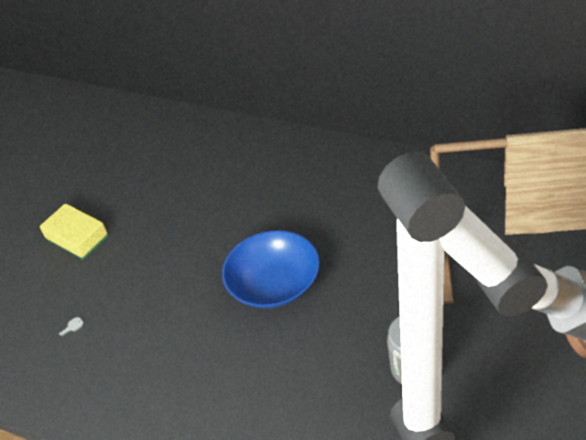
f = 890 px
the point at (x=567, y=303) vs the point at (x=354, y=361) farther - The point at (x=354, y=361)
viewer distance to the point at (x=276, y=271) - 1.6 m
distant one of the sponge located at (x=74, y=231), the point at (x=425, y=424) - The sponge located at (x=74, y=231)
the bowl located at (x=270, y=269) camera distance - 1.6 m
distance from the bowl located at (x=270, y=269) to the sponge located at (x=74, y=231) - 0.4 m
